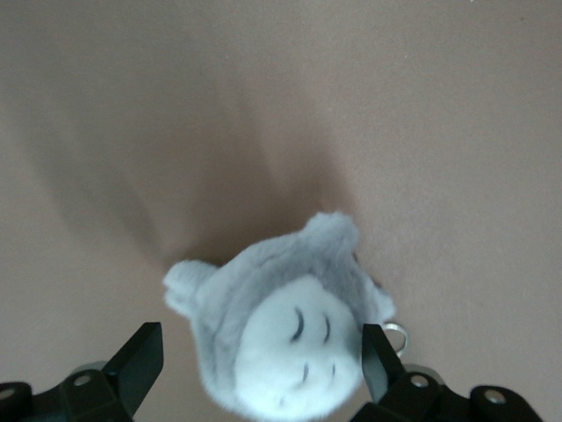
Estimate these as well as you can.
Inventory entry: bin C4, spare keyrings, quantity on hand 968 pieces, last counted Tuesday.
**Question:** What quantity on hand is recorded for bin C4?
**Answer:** 968 pieces

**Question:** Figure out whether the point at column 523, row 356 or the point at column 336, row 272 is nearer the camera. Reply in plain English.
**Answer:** For the point at column 336, row 272 versus the point at column 523, row 356, closer to the camera is the point at column 336, row 272.

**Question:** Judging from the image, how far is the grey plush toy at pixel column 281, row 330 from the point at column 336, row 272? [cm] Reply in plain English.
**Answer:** The distance separating the grey plush toy at pixel column 281, row 330 and the point at column 336, row 272 is roughly 3.6 cm.

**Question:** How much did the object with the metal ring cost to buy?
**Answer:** The photo can't tell us its price.

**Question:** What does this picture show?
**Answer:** A fluffy grey plush toy with a pale face and a metal ring lies on a plain beige surface, with two black gripper fingers at the bottom of the view.

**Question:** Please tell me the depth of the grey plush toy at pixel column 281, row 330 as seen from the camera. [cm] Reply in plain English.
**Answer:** In this image, the depth of the grey plush toy at pixel column 281, row 330 is roughly 13.5 cm.

